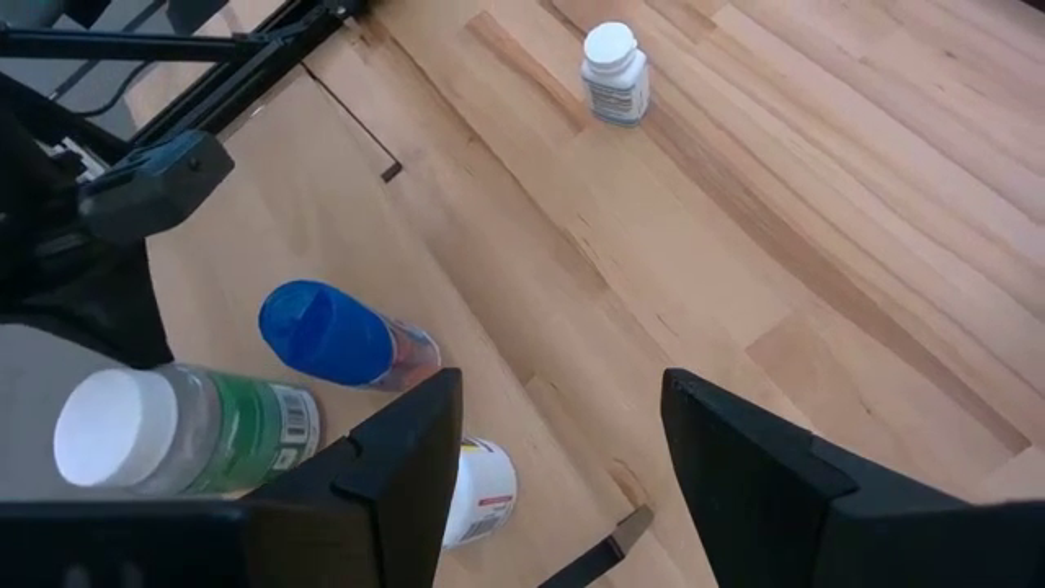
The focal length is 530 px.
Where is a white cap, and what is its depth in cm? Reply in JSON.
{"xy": [118, 422], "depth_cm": 22.2}
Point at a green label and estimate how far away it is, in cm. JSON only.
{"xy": [270, 414], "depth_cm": 28.6}
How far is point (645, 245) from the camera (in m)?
0.448
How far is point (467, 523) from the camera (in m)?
0.220
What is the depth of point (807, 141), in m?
0.431
